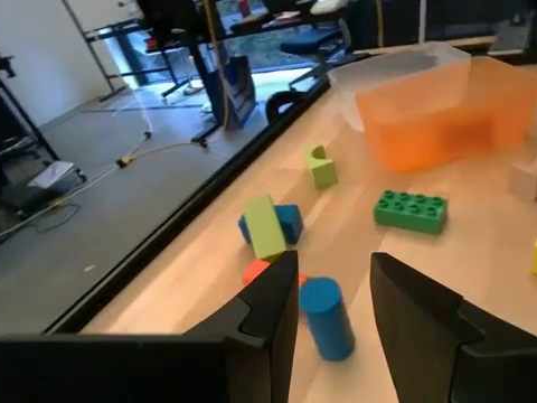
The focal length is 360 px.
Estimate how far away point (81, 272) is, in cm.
192.4
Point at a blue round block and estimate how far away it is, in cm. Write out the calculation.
Position in the image: (324, 319)
Endpoints: (307, 324), (346, 313)
Apparent size = √((346 - 307)² + (324 - 313)²) = 41 px
Real size ≈ 2.7 cm
Depth = focal length · real size / apparent size = 360 · 2.7 / 41 = 23.7 cm
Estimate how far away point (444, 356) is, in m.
0.062
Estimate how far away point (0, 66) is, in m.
2.261
